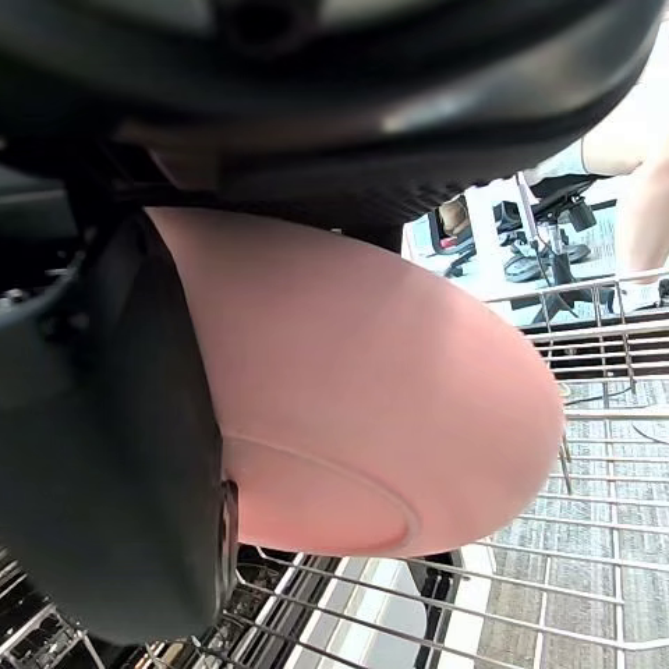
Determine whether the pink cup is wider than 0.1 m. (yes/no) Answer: No.
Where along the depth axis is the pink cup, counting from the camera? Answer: 0.089 m.
